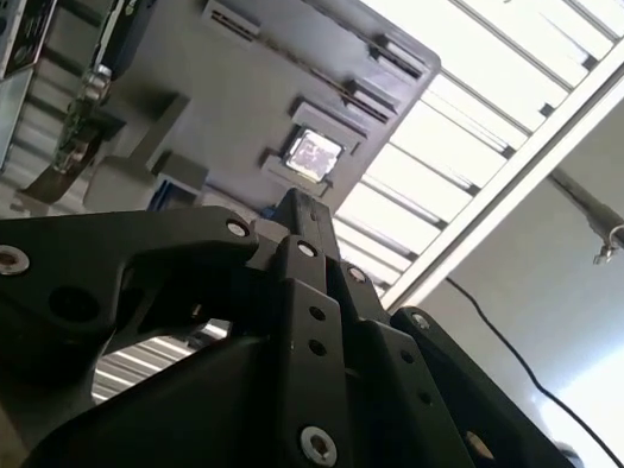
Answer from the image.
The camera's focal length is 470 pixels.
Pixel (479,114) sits 358 mm from the camera.
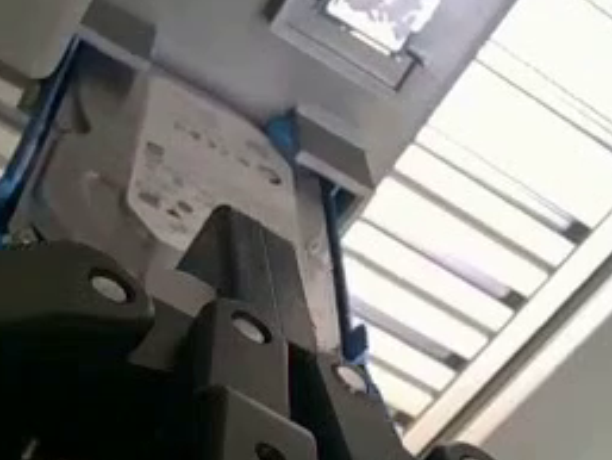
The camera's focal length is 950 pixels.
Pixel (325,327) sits 268 mm from the camera.
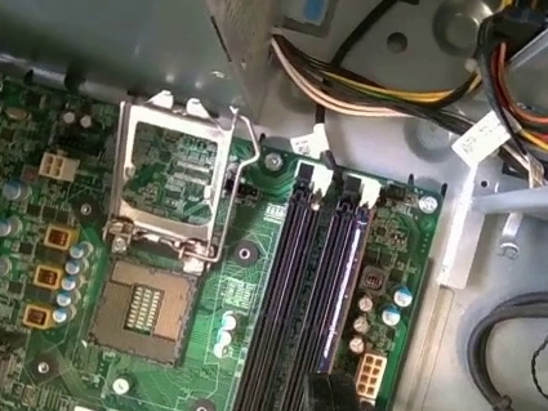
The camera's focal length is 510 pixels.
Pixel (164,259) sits 230 mm from the camera.
